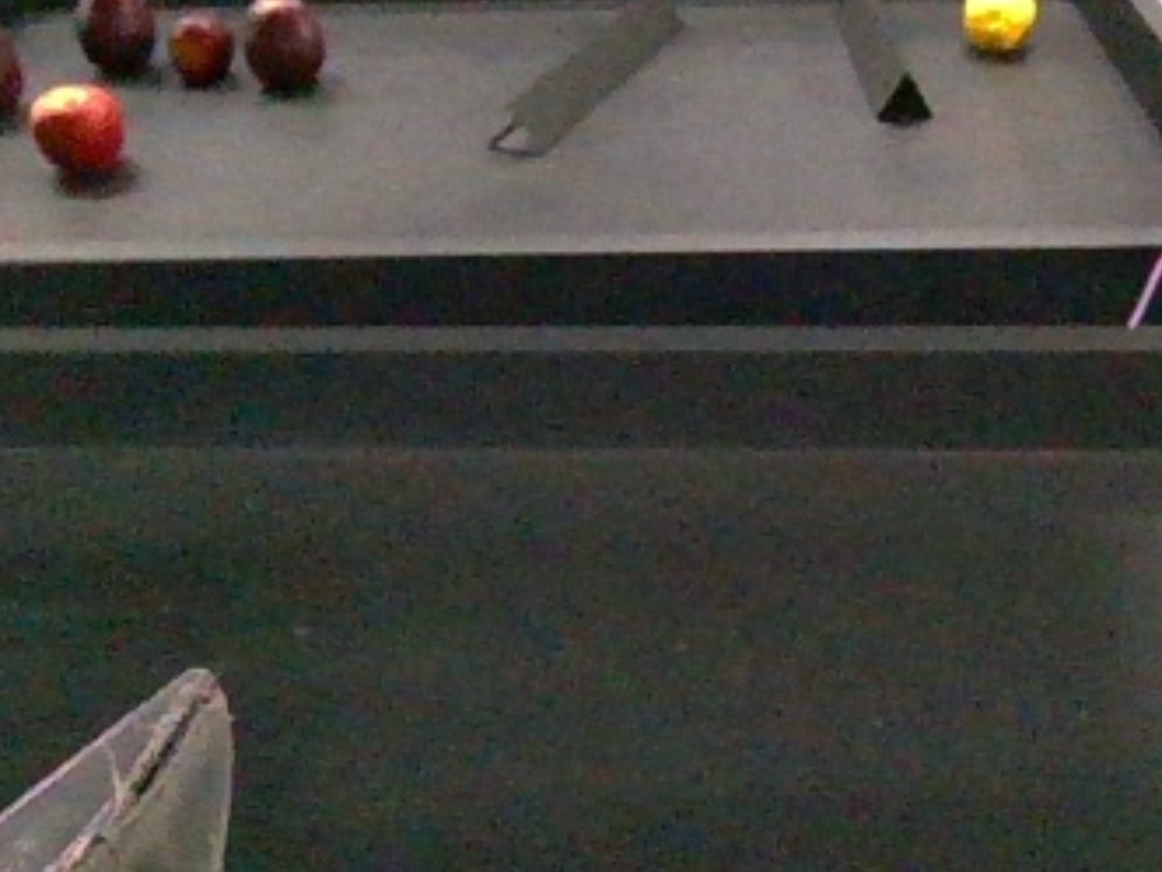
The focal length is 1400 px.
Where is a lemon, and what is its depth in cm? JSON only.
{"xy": [1002, 1], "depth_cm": 136.5}
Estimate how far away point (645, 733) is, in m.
0.652
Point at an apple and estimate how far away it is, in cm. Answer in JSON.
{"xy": [75, 120], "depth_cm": 117.0}
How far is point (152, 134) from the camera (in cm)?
126.6
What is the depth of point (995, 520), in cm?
78.8
